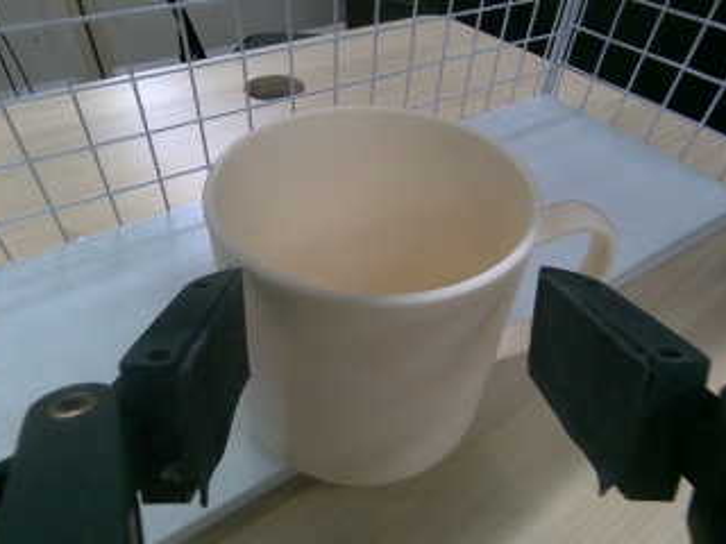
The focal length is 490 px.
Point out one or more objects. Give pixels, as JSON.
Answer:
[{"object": "mug", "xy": [377, 295]}]

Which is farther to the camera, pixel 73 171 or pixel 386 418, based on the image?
pixel 73 171

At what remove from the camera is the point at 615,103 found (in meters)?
0.400

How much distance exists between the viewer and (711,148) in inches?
14.06

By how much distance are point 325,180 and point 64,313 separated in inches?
5.00

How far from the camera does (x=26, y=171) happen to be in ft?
0.971

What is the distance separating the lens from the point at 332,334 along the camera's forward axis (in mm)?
97

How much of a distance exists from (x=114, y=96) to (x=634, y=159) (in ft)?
1.212

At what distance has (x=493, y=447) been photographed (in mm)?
189

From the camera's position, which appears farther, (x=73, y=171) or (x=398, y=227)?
(x=73, y=171)

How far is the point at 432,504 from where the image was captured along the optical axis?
0.564 ft

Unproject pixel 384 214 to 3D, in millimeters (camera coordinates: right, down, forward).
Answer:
(7, -20, 175)

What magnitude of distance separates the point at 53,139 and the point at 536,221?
1.109 ft

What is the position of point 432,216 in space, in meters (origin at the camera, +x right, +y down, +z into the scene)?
(0.023, -0.019, 0.169)

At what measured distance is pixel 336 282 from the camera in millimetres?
188

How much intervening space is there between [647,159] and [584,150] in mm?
38

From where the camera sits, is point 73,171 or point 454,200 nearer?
point 454,200

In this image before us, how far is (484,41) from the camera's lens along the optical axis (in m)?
0.490
